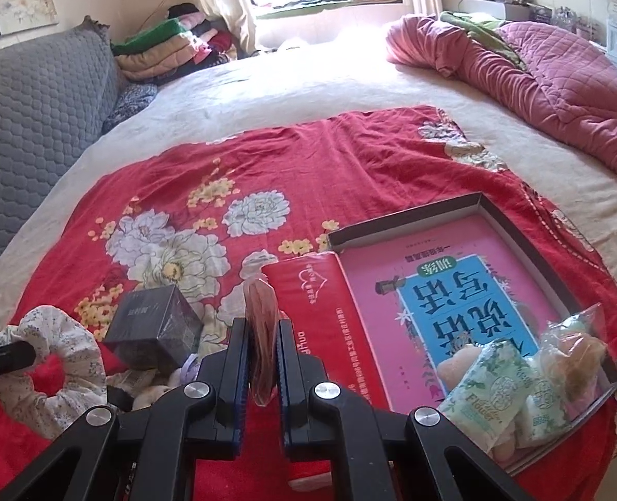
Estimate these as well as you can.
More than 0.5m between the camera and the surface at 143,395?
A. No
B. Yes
A
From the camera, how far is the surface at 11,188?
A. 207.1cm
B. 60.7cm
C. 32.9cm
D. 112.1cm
B
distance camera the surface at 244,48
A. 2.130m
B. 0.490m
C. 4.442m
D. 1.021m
A
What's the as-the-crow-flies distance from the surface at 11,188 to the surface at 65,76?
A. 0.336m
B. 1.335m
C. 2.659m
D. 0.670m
D
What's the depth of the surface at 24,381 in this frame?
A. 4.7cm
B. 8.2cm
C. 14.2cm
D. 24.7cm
C
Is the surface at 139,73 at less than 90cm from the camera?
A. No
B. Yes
A
